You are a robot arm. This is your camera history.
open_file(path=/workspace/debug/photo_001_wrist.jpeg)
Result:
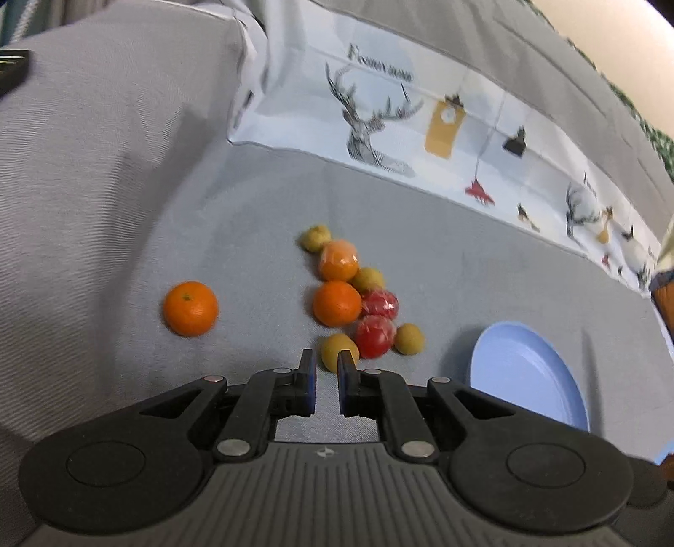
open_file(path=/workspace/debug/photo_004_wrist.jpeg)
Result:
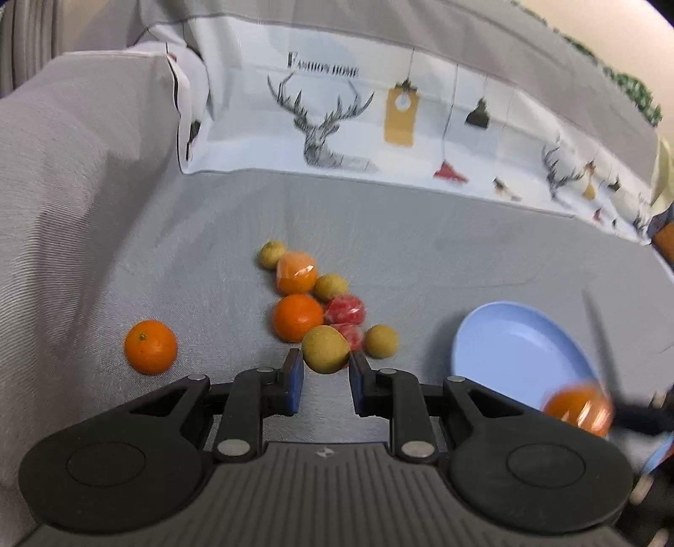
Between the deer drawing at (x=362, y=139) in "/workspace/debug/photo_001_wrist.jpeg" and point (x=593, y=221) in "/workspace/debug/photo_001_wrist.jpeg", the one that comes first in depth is the deer drawing at (x=362, y=139) in "/workspace/debug/photo_001_wrist.jpeg".
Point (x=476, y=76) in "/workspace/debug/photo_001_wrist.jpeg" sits 45 centimeters from the camera.
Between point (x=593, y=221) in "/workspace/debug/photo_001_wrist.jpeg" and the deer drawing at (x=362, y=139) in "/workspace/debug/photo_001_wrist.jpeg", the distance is 69 centimeters.
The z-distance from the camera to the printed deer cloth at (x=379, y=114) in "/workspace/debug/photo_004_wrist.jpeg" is 51 centimeters.
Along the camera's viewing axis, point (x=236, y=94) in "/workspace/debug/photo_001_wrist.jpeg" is 33 centimeters out.
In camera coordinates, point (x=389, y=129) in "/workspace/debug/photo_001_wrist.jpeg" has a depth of 51 centimeters.
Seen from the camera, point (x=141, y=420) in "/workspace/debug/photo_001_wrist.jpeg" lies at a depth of 6 centimeters.
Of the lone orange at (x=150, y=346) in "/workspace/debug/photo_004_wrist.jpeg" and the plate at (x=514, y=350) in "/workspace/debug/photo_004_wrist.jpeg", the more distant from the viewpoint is the plate.
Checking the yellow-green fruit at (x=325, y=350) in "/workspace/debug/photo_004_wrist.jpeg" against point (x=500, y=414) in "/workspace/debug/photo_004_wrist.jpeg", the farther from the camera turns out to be the yellow-green fruit at (x=325, y=350) in "/workspace/debug/photo_004_wrist.jpeg".
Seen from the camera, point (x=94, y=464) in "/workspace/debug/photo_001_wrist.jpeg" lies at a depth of 4 centimeters.
